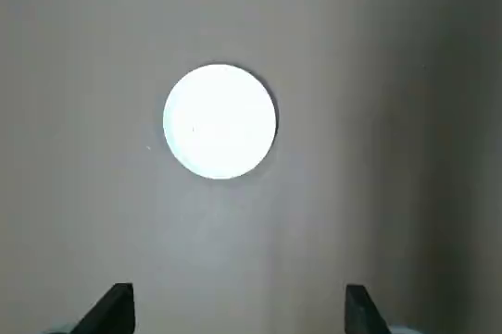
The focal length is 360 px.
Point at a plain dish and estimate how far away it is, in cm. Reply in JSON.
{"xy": [219, 121], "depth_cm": 59.1}
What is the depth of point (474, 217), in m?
0.594
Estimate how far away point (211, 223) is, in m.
0.626
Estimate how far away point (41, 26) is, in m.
0.593
